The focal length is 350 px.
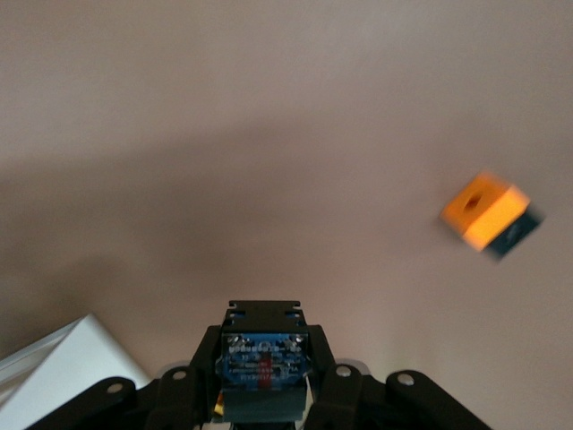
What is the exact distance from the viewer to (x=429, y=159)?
0.461 m

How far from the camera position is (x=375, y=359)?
0.596 metres

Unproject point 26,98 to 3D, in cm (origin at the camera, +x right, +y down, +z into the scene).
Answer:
(-34.2, -15.4, 44.7)

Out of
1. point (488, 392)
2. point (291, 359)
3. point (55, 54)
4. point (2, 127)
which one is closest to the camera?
point (291, 359)

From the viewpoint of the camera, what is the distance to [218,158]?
47.0 cm

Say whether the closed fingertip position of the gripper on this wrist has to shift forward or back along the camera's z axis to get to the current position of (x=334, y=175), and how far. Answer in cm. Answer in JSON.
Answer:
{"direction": "forward", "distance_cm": 31.0}

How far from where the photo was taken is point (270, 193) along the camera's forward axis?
1.596 feet

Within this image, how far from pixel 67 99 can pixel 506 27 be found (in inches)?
21.56

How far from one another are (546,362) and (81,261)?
30.92 inches

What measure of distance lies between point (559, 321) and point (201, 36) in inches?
26.69

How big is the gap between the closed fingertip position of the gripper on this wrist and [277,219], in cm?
34.2

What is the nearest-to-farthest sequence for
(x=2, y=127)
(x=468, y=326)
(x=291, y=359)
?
(x=291, y=359) < (x=2, y=127) < (x=468, y=326)

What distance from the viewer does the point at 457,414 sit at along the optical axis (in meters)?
0.093

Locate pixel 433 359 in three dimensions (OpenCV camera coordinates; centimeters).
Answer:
(24.9, 24.6, 59.1)

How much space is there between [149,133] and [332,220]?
10.92 inches

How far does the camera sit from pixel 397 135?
0.451 m

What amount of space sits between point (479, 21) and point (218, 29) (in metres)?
0.306

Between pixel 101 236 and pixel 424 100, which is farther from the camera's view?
pixel 101 236

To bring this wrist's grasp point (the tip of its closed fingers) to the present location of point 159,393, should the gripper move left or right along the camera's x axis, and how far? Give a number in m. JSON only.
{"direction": "left", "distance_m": 0.030}

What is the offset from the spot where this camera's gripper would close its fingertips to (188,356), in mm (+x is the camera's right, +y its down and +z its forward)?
(-164, 184, 439)

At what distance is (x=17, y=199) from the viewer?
19.71 inches

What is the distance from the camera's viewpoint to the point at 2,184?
49.2 cm

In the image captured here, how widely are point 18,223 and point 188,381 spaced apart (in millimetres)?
551

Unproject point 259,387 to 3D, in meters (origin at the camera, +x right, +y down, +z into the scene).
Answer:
(-0.011, 0.066, 0.132)

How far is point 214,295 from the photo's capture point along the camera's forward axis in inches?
21.78

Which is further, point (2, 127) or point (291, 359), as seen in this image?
point (2, 127)
